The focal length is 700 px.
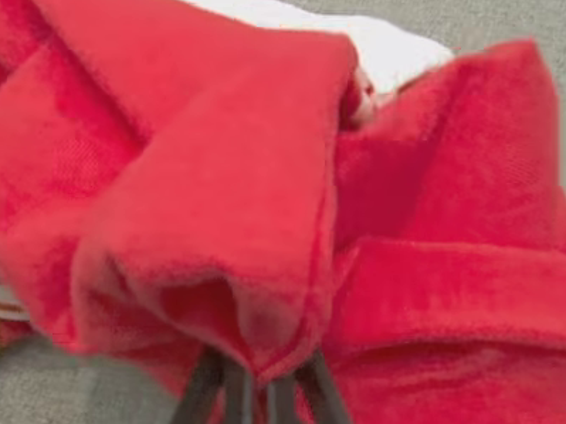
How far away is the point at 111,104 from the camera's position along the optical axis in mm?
114

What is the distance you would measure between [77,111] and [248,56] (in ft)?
0.098

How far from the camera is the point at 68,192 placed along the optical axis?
0.346 ft

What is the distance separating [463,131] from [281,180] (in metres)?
0.040

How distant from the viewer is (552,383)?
0.355ft

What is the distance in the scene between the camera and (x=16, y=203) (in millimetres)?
101

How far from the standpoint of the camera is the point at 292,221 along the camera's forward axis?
0.254 ft

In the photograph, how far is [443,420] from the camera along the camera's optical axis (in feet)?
0.364

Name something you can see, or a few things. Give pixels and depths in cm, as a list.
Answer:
- cloth (206, 190): 8.0 cm

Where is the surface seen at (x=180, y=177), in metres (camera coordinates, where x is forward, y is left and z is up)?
(0.082, 0.012, 0.004)

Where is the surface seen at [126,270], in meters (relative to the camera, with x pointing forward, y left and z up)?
(0.075, 0.017, -0.006)

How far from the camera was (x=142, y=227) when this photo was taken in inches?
3.00

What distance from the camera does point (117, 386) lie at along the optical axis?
0.165m

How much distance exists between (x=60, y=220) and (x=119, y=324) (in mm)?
20
